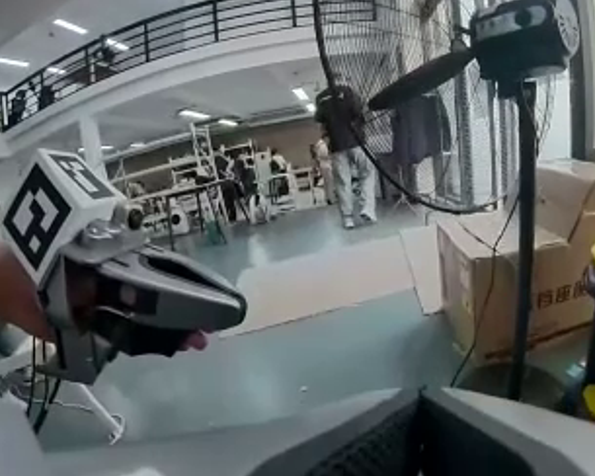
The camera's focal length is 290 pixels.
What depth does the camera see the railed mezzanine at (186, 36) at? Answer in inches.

Approximately 172.6 inches.

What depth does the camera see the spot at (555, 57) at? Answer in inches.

Approximately 12.8 inches.

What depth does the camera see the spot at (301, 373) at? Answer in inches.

Approximately 46.9 inches.

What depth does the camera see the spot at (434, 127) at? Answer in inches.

Approximately 102.3 inches.

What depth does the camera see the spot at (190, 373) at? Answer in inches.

Approximately 55.4 inches.

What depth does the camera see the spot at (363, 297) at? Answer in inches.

Approximately 64.3 inches.

